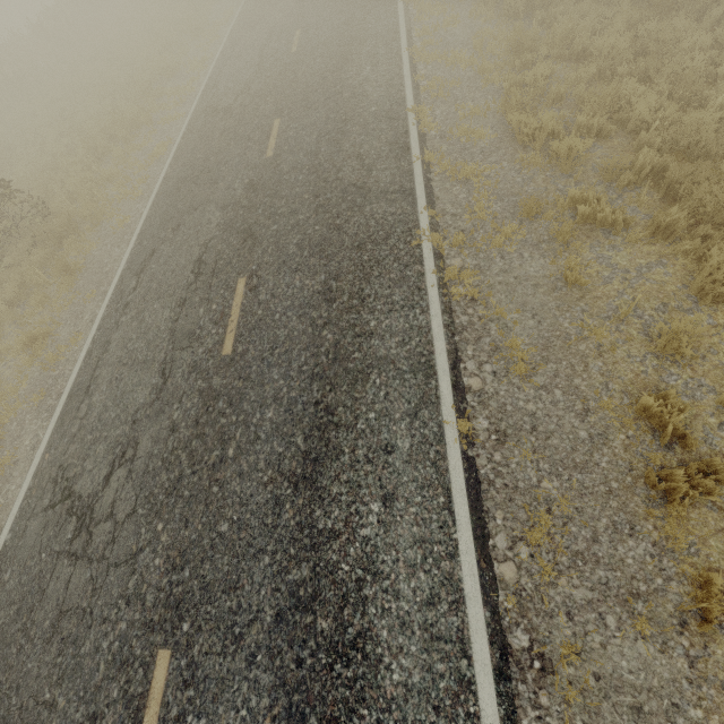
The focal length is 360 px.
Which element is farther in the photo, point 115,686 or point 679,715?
point 115,686

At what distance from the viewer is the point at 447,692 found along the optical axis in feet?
11.7

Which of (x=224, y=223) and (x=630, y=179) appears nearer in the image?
(x=630, y=179)

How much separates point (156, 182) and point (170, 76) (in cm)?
805

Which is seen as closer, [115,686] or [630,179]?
[115,686]

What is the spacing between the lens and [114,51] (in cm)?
1781

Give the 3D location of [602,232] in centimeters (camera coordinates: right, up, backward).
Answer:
(389, 209, -585)

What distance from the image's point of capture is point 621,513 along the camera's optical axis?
4.02 meters

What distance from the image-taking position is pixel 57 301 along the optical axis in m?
9.03

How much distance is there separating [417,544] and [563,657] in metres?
1.69

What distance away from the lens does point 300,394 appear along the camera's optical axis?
219 inches

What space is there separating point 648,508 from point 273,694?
4522 mm

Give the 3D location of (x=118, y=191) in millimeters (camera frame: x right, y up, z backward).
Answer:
(-7524, 5254, -11172)

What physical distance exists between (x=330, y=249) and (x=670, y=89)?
6972 mm

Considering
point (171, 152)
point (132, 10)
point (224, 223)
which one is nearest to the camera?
point (224, 223)

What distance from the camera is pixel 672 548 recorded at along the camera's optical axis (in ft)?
12.4

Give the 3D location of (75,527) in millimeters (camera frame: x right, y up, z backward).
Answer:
(-4357, -2518, -5500)

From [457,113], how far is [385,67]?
10.8 feet

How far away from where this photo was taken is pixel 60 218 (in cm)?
1011

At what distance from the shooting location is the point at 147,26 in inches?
763

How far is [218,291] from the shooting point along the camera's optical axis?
7203 mm

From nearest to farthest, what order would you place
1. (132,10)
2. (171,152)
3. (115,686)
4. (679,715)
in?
1. (679,715)
2. (115,686)
3. (171,152)
4. (132,10)

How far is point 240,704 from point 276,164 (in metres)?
9.94
